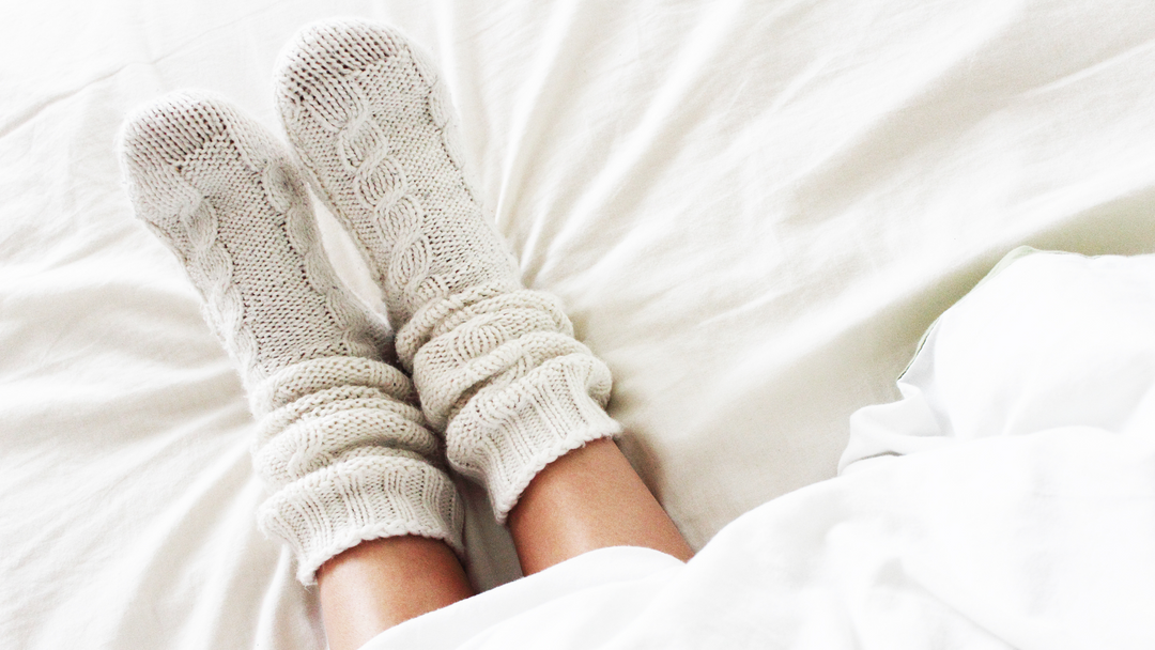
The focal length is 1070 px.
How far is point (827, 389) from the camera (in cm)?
54.2
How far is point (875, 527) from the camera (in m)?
0.412
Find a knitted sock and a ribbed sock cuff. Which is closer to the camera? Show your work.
Knitted sock: at (441, 257), depth ≈ 62.7 cm
Ribbed sock cuff: at (363, 509), depth ≈ 54.8 cm
Depths: 54.8 < 62.7
Closer to the camera: ribbed sock cuff
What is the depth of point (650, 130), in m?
0.636
